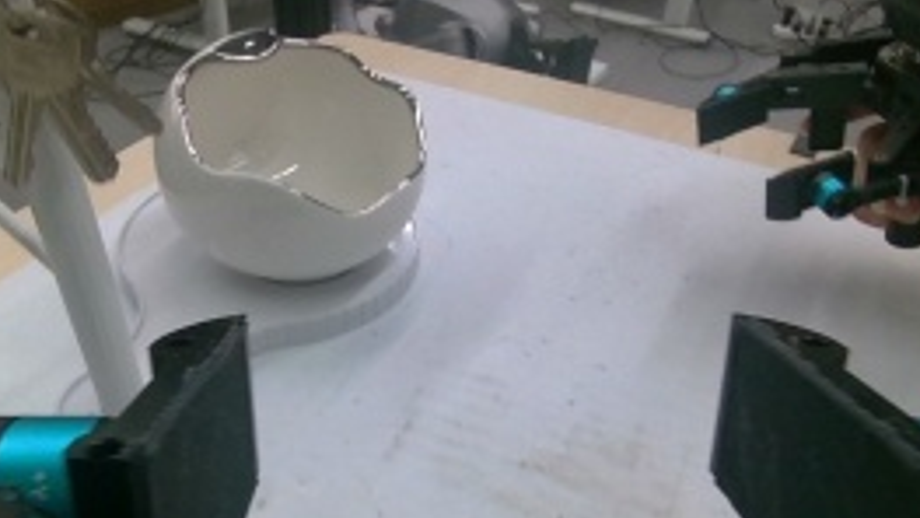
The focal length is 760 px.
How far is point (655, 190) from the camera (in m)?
0.522
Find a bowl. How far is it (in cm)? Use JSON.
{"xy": [288, 155], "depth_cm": 42.9}
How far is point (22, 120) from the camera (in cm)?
22.6
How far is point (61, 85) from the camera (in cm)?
22.4
